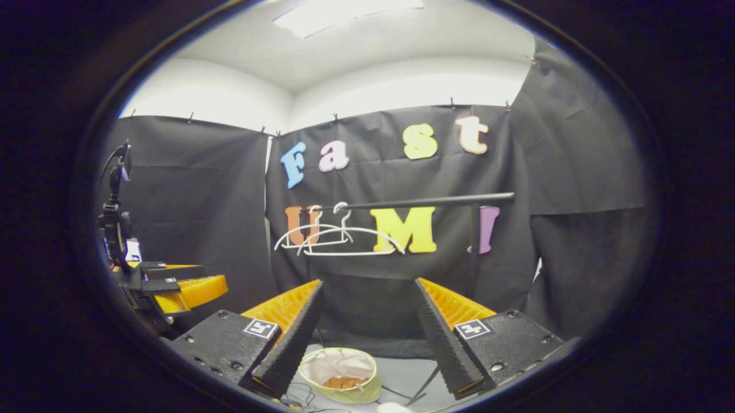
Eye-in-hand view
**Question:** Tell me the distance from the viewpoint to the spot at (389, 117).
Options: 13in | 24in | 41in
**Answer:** 41in

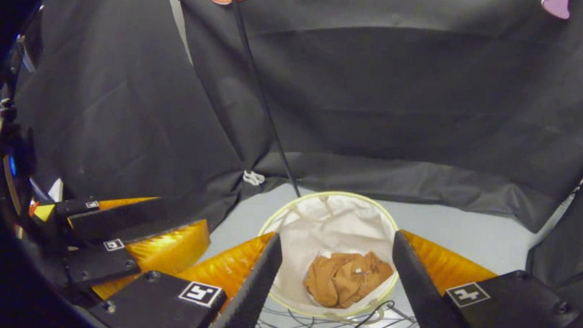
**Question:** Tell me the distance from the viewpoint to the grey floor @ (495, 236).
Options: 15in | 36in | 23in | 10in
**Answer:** 23in

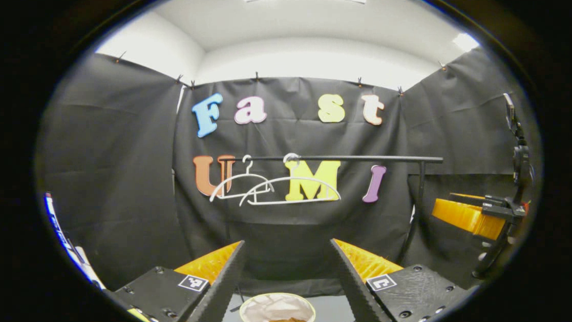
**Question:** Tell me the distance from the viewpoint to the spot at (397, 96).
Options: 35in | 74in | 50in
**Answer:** 35in

